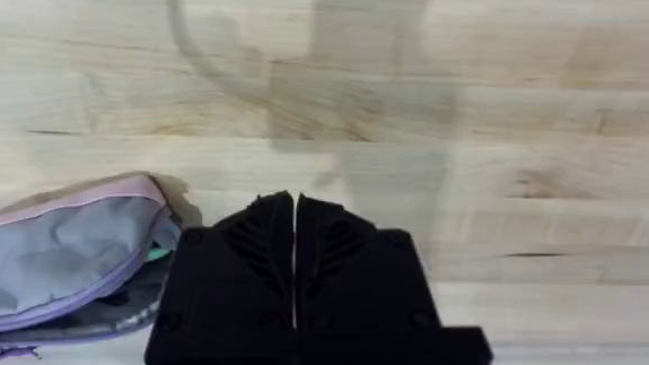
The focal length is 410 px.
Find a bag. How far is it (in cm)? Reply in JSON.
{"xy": [43, 278], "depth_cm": 25.9}
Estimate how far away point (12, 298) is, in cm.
26.0
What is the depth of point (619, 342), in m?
0.416
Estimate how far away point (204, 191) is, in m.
0.327
